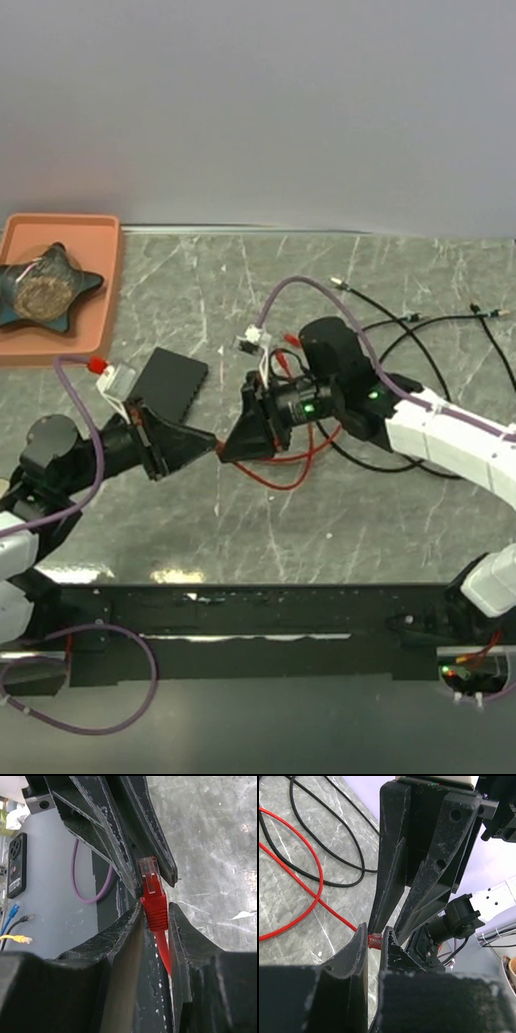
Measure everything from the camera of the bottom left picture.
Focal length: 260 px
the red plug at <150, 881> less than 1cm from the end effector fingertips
no
